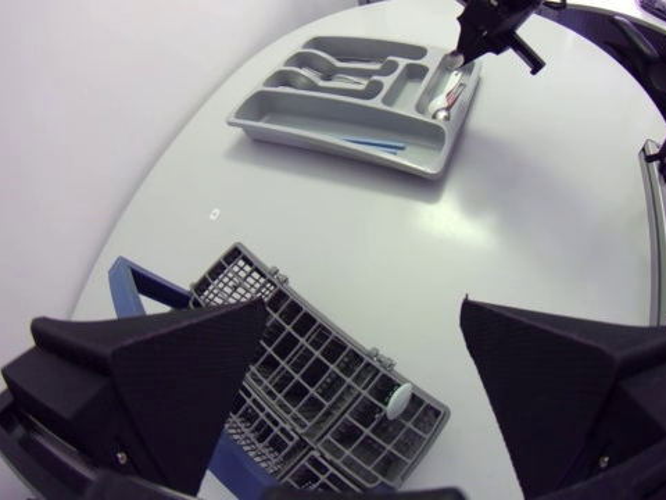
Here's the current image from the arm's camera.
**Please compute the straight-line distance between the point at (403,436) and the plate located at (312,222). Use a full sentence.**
The camera can't see the plate from here.

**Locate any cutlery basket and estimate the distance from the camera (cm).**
(321,375), 20.6 centimeters

